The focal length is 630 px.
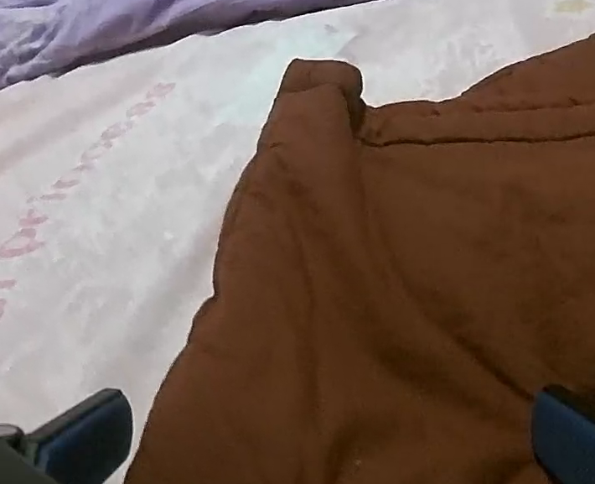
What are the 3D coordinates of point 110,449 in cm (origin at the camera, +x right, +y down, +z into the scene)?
(-4.0, 4.3, 12.3)

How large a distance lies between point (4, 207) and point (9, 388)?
180 millimetres

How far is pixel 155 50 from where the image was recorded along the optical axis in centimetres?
54.2

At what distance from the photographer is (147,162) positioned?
382 millimetres

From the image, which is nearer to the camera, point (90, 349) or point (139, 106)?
point (90, 349)

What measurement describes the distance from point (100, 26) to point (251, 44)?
178mm

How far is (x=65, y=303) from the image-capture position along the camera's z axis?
29.0cm

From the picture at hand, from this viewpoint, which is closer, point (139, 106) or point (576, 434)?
point (576, 434)

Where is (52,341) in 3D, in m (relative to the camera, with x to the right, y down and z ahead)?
(-0.113, 0.045, 0.270)

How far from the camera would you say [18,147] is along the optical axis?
46.5 cm

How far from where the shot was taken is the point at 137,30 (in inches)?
21.91

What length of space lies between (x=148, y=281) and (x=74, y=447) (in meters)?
0.179

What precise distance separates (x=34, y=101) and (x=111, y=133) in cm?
15.2

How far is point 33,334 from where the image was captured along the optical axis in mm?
277

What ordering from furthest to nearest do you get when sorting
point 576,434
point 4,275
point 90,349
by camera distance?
point 4,275, point 90,349, point 576,434

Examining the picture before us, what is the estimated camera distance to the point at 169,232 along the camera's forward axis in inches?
12.32

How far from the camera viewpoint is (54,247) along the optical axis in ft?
1.092

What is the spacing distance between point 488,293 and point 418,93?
8.24 inches

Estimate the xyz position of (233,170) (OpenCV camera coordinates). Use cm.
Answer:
(-3.5, -3.8, 33.8)

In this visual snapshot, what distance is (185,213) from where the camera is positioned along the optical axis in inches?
12.70

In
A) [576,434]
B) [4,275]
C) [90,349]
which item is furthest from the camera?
[4,275]

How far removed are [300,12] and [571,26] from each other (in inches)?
9.73
